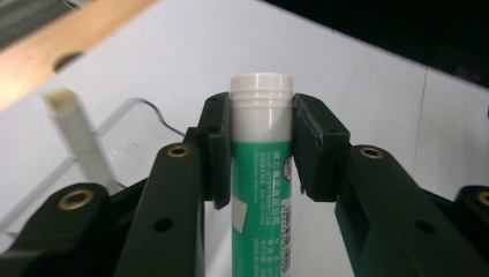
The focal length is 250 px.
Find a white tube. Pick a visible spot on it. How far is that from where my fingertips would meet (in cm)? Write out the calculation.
Where the fingertips would meet: at (255, 127), depth ≈ 10.8 cm
White tube: at (68, 117), depth ≈ 10.6 cm
Ahead = object depth - fingertip depth = 10.6 - 10.8 = -0.2 cm
Right of the fingertips ≈ -8.0 cm
Down from the fingertips ≈ -0.5 cm
Distance = √(ahead² + right² + down²) = √((-0.2)² + (-8.0)² + (-0.5)²) = 8.0 cm
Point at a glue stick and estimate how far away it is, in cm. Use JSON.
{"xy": [260, 90], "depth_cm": 9.6}
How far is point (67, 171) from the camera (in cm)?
22.0
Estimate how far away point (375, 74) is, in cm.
34.6
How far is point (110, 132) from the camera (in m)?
0.247
